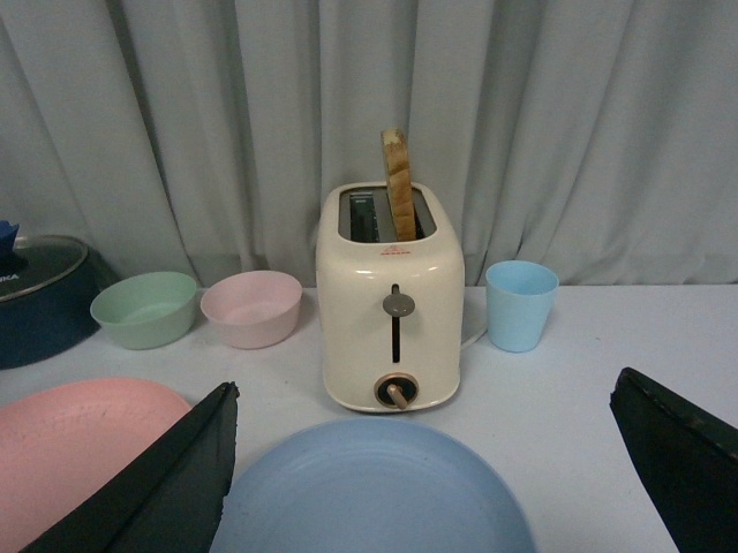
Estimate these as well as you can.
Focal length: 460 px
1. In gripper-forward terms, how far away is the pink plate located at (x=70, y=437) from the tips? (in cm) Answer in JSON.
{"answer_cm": 20.6}
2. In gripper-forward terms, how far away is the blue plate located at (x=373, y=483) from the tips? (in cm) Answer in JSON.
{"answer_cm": 15.9}
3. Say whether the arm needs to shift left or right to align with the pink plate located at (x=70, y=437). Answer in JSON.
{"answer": "left"}
